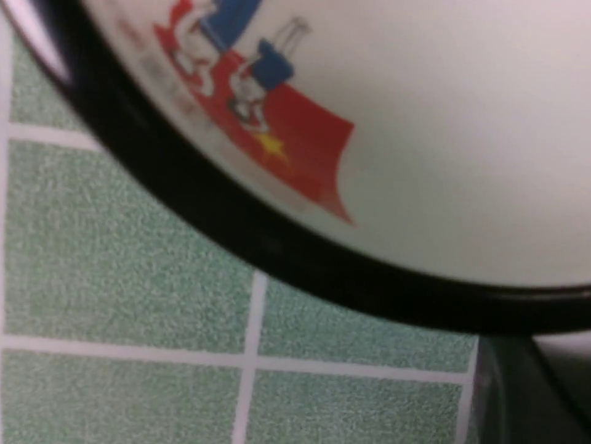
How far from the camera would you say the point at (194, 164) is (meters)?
Roughly 0.052 meters.
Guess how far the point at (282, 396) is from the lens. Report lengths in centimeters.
Roughly 11.7 centimeters.
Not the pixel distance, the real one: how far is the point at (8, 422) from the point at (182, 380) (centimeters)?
Roughly 3.5 centimeters.
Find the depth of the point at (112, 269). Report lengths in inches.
Roughly 4.2 inches.
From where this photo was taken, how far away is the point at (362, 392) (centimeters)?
Roughly 11.8 centimeters.
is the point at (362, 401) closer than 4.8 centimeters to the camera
No.
